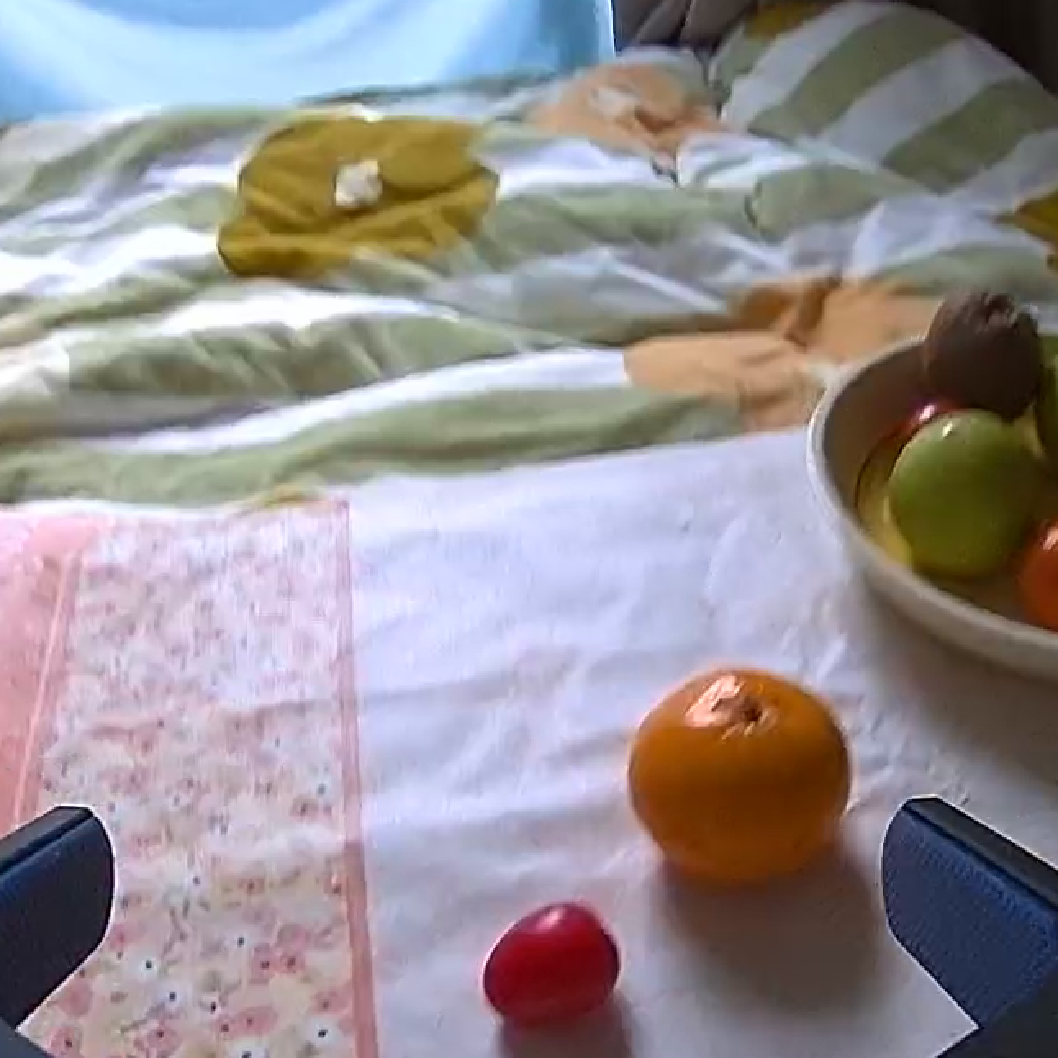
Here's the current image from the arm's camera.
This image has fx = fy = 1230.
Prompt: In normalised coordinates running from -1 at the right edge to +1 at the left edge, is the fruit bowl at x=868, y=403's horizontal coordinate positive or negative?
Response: negative

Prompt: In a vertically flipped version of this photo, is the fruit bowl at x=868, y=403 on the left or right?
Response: right

